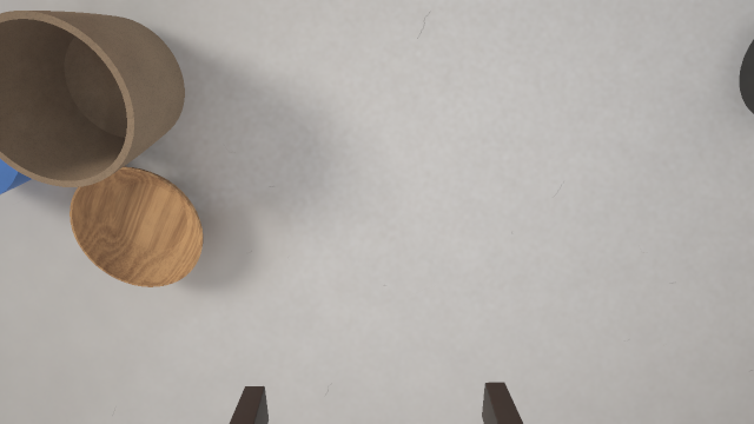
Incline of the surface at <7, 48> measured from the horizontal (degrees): 87 degrees
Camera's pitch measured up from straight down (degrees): 24 degrees
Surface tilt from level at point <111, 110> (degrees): 0 degrees
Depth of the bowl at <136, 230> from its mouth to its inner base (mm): 25 mm
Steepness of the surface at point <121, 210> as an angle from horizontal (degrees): 0 degrees
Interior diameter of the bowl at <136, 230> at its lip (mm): 107 mm
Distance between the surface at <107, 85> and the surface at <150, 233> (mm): 130 mm
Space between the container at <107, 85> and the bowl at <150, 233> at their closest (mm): 9 mm
